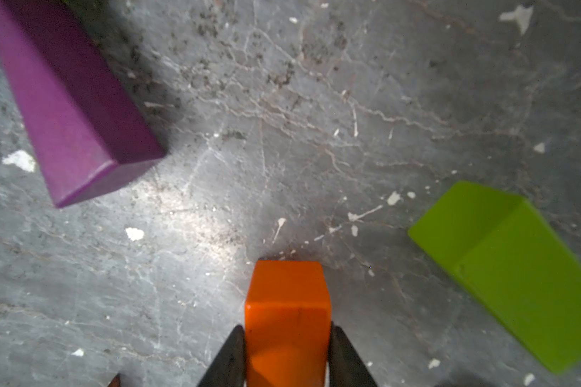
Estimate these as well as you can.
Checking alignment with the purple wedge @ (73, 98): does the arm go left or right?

From what I can see, left.

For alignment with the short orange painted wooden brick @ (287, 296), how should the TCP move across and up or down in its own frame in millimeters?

2 millimetres to the left and 23 millimetres up to line up with the short orange painted wooden brick @ (287, 296).

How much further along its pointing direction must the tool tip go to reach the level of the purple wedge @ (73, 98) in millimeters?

That'd be 8 millimetres.

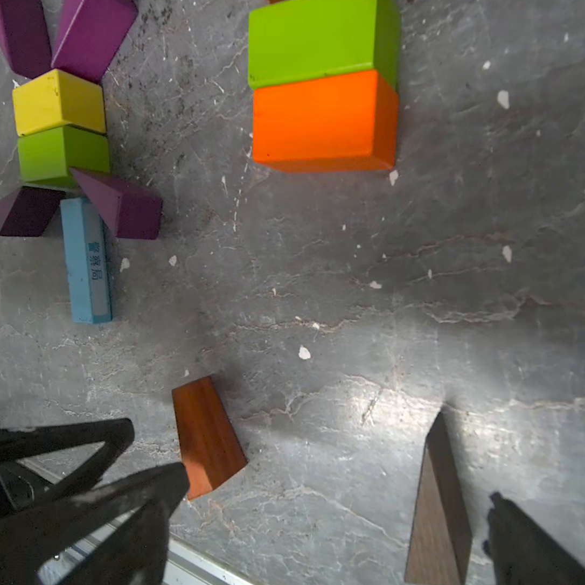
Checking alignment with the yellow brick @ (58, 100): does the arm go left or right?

From what I can see, left.

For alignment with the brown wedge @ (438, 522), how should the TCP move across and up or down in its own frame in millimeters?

41 millimetres to the right and 50 millimetres down to line up with the brown wedge @ (438, 522).

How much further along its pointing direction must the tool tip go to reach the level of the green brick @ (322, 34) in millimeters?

That'd be 112 millimetres.

